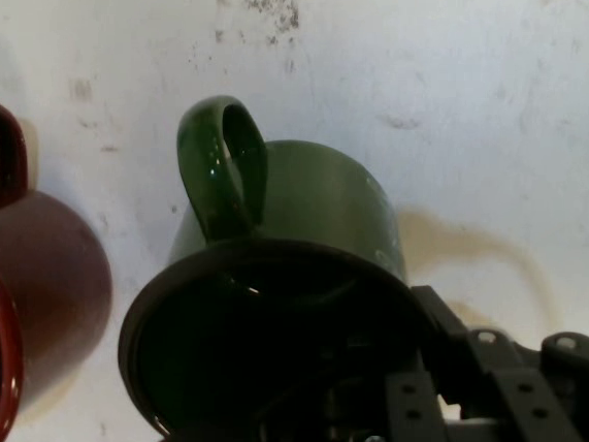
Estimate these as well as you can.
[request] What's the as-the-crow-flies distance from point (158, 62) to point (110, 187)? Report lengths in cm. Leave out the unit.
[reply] 5.5
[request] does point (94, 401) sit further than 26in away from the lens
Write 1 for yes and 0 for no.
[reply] 0
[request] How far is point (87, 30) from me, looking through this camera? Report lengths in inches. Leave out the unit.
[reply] 10.0
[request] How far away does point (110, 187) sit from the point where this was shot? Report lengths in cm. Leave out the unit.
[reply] 26.1
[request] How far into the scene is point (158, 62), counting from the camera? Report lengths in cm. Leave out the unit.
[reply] 25.2
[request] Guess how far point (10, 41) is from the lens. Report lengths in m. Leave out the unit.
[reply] 0.257
